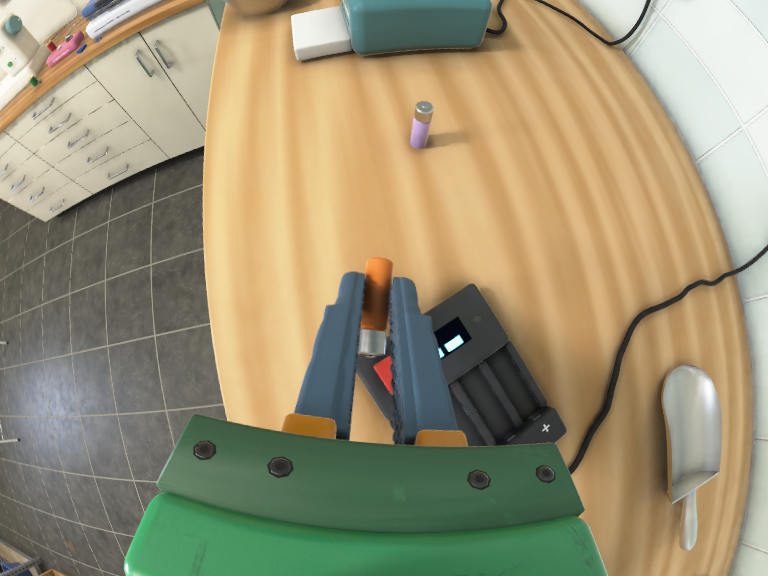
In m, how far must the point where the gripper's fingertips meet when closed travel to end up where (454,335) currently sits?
0.071

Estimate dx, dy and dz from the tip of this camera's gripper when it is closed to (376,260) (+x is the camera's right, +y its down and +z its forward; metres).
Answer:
(0.000, -0.015, -0.003)

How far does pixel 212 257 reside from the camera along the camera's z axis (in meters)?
0.245

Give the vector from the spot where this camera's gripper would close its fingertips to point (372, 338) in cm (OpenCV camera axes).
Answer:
(-0.2, 2.4, -1.1)

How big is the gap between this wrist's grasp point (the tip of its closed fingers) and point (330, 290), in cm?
8.1

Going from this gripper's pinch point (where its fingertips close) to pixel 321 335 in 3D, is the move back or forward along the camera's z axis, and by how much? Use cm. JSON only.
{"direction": "back", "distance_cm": 6.0}

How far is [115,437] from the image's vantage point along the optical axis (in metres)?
0.988

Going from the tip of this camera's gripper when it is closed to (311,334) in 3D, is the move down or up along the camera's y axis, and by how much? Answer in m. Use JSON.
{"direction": "down", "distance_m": 0.033}

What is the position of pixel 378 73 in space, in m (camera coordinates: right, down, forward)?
(-0.006, -0.220, 0.287)

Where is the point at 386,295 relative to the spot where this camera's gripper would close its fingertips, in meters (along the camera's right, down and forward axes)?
(0.005, 0.003, -0.004)

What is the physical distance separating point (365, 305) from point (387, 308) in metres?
0.011

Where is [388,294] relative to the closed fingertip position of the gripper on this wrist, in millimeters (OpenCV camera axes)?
(6, 3, -3)

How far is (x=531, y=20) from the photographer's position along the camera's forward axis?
1.058 feet

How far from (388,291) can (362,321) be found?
20 millimetres

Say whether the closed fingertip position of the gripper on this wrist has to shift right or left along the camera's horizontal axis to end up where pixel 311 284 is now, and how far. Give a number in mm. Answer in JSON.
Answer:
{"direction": "left", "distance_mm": 51}

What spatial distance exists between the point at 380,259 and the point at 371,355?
48 mm

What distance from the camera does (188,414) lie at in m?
1.030

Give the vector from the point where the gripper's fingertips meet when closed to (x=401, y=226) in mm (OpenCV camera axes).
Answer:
(17, -49, 84)

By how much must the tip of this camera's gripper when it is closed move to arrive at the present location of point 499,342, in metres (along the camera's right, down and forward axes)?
(0.081, 0.036, 0.041)

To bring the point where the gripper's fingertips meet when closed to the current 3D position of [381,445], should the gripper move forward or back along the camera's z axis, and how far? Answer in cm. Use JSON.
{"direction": "back", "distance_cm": 10.9}
